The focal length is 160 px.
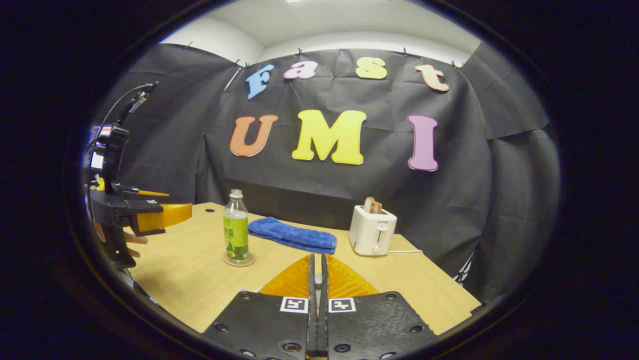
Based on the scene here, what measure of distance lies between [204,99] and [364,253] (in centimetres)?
153.0

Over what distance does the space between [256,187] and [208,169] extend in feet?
1.529

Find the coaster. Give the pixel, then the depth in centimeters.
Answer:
(239,263), 33.0 centimeters

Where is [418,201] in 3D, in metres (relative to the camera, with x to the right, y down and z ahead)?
(0.461, 0.092, 0.654)

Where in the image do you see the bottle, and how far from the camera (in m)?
(235, 229), 0.322 m

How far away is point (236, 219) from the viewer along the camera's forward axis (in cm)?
32.4

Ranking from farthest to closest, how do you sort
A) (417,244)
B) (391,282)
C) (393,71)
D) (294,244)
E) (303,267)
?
(393,71) → (417,244) → (294,244) → (391,282) → (303,267)

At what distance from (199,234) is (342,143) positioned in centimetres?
77.5

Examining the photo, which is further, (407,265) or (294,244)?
(294,244)

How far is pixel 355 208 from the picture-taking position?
2.079 feet

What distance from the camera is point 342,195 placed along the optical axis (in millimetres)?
736

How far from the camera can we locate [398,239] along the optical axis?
0.644 m

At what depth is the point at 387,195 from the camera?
0.693m

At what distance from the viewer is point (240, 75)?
101.7cm

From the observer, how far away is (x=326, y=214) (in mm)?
757

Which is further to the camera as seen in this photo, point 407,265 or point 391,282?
point 407,265

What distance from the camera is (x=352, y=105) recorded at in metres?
0.768

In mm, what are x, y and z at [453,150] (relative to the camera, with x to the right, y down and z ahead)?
(659, -188, 577)

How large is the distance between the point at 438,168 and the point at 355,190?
431 mm
